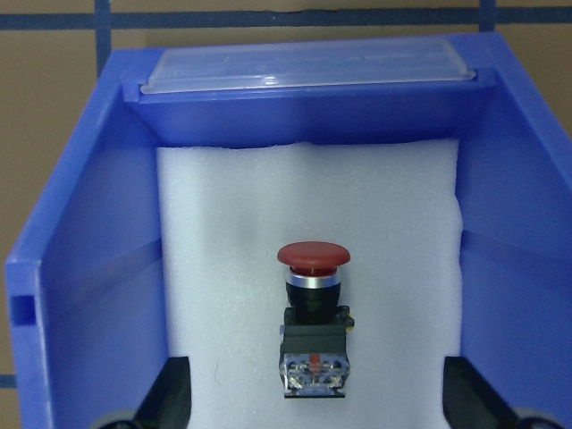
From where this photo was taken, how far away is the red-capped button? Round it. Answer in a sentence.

Judging by eye, the red-capped button is 21 cm from the camera.

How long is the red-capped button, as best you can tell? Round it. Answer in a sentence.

The true length of the red-capped button, not its pixel size, is 4 cm.

